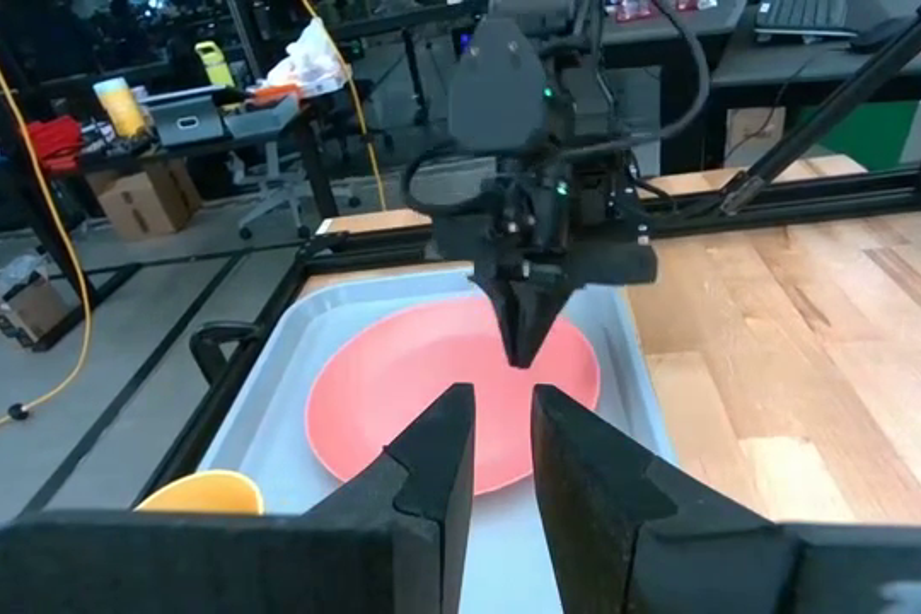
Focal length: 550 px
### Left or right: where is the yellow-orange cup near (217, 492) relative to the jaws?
left

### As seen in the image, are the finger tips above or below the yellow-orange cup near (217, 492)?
above

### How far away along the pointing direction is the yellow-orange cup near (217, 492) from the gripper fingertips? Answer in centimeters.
15.3 centimeters

